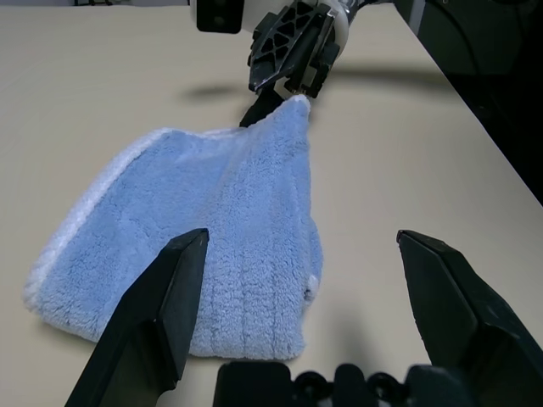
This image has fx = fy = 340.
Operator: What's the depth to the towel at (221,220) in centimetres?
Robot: 16.2
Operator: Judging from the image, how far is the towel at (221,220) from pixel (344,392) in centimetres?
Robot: 11.2
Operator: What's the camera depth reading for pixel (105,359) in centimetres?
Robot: 6.3
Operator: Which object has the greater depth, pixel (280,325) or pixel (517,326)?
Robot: pixel (280,325)
